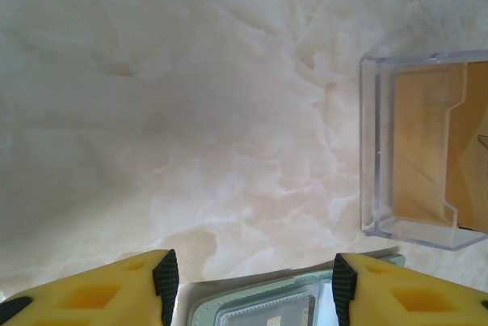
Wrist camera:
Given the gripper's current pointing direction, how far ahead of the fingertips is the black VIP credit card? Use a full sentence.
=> To be level with the black VIP credit card, the gripper must still advance 32 millimeters.
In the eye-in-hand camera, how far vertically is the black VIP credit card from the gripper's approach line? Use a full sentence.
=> In the tool frame, the up-or-down offset from the tool line to the black VIP credit card is 68 millimeters down.
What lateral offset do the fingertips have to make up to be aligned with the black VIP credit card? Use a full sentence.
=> The lateral offset of the black VIP credit card from the gripper fingertips is 12 millimeters right.
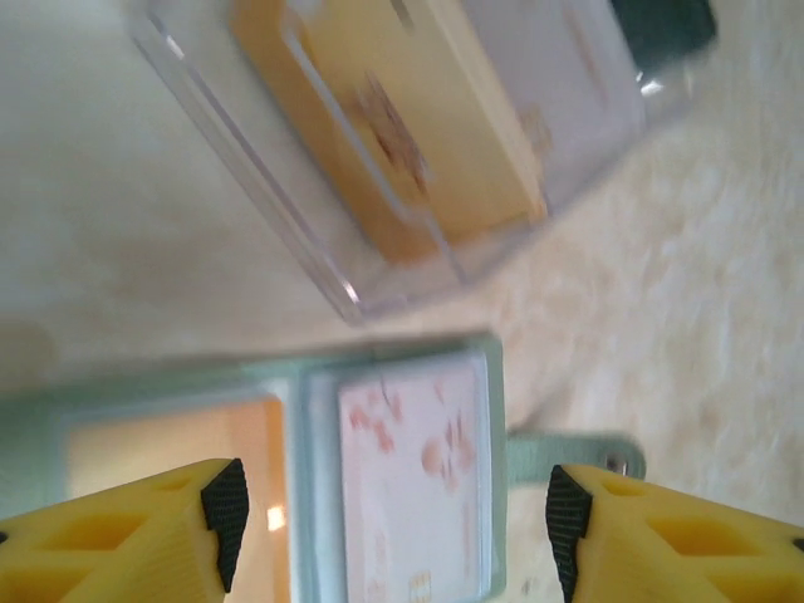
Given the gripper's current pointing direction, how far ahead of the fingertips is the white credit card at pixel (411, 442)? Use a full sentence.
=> To be level with the white credit card at pixel (411, 442), the gripper must still advance 62 millimeters.
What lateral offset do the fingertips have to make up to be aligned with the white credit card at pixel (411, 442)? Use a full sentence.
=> The lateral offset of the white credit card at pixel (411, 442) from the gripper fingertips is 5 millimeters right.
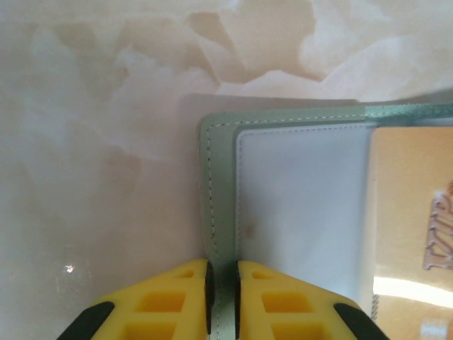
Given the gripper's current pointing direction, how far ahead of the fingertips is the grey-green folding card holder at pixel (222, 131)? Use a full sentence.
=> To be level with the grey-green folding card holder, the gripper must still advance 15 millimeters.
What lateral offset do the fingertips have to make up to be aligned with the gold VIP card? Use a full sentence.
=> The lateral offset of the gold VIP card from the gripper fingertips is 65 millimeters right.
